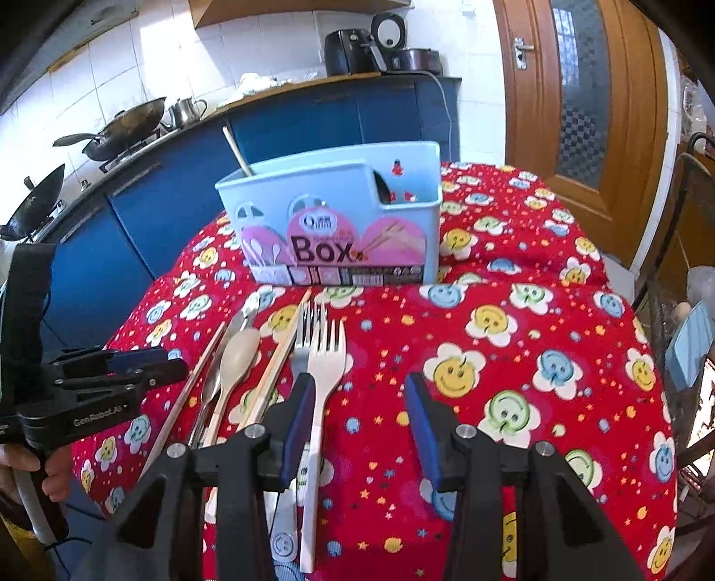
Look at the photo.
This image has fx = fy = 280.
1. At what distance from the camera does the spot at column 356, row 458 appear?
about 136 mm
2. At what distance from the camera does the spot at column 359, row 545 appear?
about 101 mm
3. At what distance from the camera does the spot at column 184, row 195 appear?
about 579 mm
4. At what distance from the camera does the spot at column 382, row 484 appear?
about 123 mm
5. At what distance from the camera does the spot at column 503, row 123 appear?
about 1041 mm
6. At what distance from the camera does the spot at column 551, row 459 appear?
about 58 mm
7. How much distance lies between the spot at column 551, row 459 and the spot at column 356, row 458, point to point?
about 105 mm
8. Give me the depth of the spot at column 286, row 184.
about 185 mm
